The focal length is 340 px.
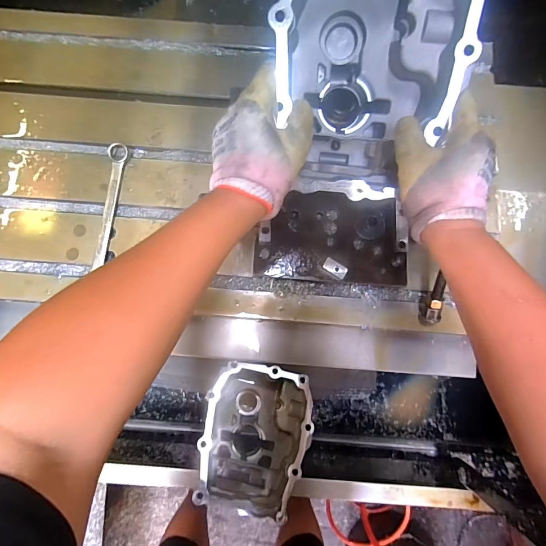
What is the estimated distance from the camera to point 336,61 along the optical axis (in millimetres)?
410

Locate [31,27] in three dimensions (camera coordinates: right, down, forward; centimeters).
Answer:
(-46.6, -47.3, 63.9)

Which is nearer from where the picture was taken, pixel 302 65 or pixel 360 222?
pixel 302 65

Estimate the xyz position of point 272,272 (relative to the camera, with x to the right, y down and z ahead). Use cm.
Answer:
(-0.1, -0.1, 55.6)

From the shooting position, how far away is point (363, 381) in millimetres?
879

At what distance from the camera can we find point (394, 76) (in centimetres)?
39.3

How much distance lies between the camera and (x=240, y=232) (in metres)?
0.32

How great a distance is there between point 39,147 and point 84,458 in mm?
585

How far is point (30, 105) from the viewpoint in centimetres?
59.3

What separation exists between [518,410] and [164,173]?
56.2cm

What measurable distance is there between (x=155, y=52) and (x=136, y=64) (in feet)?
0.14

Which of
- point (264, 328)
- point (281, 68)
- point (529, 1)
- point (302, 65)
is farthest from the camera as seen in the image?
point (529, 1)

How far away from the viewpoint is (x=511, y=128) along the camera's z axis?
690mm

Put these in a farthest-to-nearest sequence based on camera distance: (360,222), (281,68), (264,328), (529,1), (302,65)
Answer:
(529,1), (264,328), (360,222), (302,65), (281,68)

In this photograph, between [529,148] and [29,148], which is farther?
[529,148]

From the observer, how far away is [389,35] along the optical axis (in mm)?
379

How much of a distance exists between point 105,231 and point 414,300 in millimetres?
530

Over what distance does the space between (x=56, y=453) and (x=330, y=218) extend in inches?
18.44

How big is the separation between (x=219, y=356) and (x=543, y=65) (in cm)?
137.5

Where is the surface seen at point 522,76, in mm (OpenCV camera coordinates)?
(853, -673, 1172)

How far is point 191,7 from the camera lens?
0.99 metres

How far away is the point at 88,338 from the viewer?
0.705 feet
